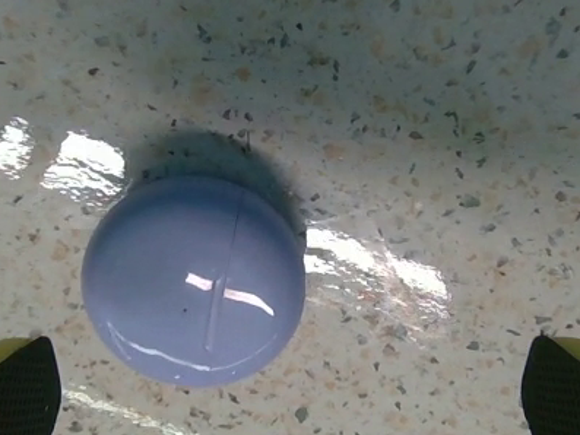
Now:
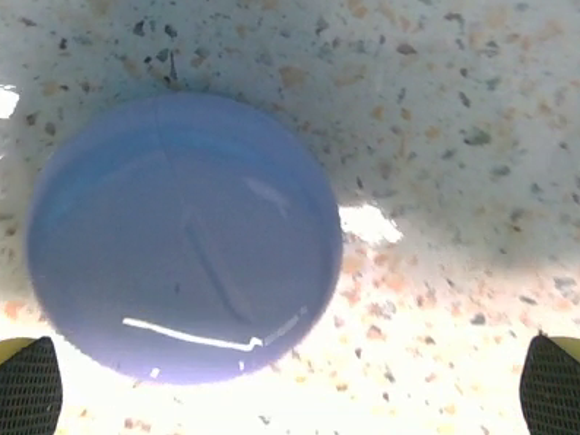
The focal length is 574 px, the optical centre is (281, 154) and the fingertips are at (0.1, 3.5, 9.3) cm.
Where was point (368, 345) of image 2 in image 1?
[384, 360]
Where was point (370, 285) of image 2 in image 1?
[386, 311]
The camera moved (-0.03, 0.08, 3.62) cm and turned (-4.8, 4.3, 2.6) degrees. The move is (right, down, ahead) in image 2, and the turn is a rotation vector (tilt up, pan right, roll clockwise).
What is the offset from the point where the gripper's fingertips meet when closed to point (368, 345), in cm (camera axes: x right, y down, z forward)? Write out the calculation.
Match in image 1: (384, 360)
Lens distortion: small
Corrected for the turn = (384, 360) rotated by (4.8, -4.3, -2.6) degrees = (346, 302)
Shift in y = 302 − 345 = -43 px
Pixels from centre = 302 − 154 = 148 px
Depth = (focal length × move down − pixels from centre × move ahead) ÷ shift = (574 × 0.08 − 148 × 3.62) ÷ (-43) = (45.92 − 535.76) ÷ (-43) = -489.84 ÷ (-43) = 11.4 cm
Right of the camera = (x − centre x) × depth ÷ focal length = (368 − 281) × 11.4 ÷ 574 = 1.7 cm
Down from the camera = (y − centre y) × depth ÷ focal length = (345 − 154) × 11.4 ÷ 574 = 3.8 cm
Offset = (right, down, depth) − fingertips = (1.7, 3.8, 11.4) − (0.1, 3.5, 9.3) = (1.6, 0.3, 2.1) cm
Would closing now pinch that exact spot? no
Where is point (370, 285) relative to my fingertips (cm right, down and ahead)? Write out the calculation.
Match in image 1: (386, 311)
Lens distortion: small
Corrected for the turn = (386, 311) rotated by (4.8, -4.3, -2.6) degrees = (346, 255)
Shift in y = 255 − 285 = -30 px
Pixels from centre = 255 − 154 = 101 px
Depth = (focal length × move down − pixels from centre × move ahead) ÷ shift = (574 × 0.08 − 101 × 3.62) ÷ (-30) = (45.92 − 365.62) ÷ (-30) = -319.7 ÷ (-30) = 10.7 cm
Right of the camera = (x − centre x) × depth ÷ focal length = (370 − 281) × 10.7 ÷ 574 = 1.7 cm
Down from the camera = (y − centre y) × depth ÷ focal length = (285 − 154) × 10.7 ÷ 574 = 2.4 cm
Offset = (right, down, depth) − fingertips = (1.7, 2.4, 10.7) − (0.1, 3.5, 9.3) = (1.6, -1.1, 1.4) cm
Would closing now pinch that exact spot? no
